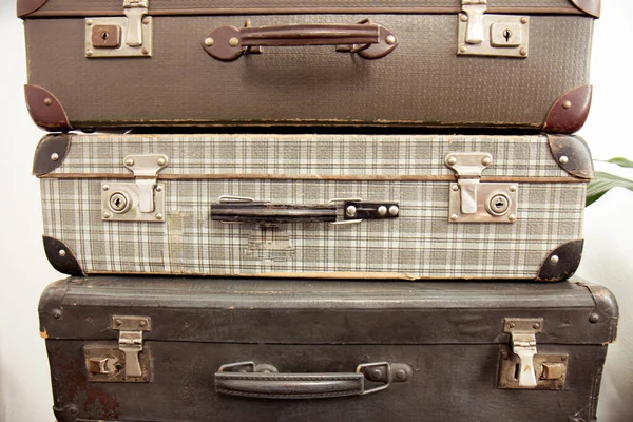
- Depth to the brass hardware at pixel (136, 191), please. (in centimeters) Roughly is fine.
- 51 cm
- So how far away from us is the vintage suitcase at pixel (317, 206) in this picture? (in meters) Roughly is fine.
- 0.50 m
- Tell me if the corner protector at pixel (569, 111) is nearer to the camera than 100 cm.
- yes
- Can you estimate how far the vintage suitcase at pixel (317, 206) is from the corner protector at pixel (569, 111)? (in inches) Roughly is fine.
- 11 in
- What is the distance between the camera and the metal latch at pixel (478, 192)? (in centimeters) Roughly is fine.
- 50 cm
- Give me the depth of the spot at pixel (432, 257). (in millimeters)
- 511 mm
